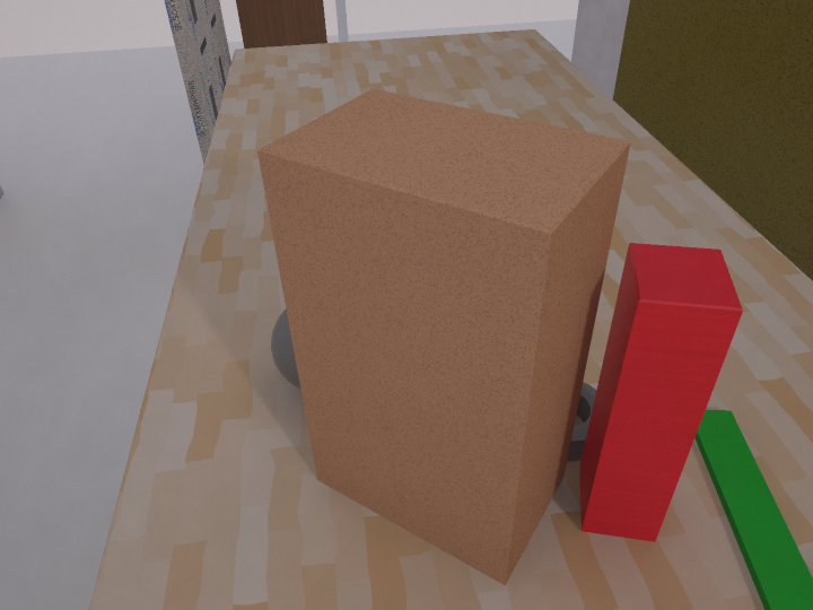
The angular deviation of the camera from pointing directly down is 52°.
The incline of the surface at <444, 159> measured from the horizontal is 0°.
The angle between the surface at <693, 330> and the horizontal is 90°.
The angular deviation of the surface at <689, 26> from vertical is 0°.
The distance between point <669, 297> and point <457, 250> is 0.092 metres.
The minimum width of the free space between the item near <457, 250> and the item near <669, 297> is 0.009 metres.
